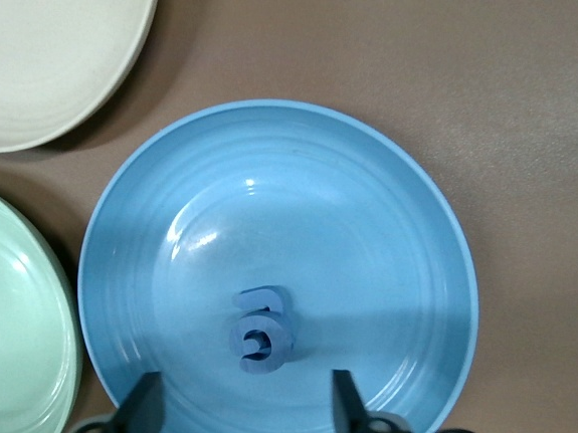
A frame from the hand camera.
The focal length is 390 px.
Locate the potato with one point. Not visible.
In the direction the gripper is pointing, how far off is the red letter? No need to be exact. Red letter not found.
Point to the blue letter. column 261, row 341
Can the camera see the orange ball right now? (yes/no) No.
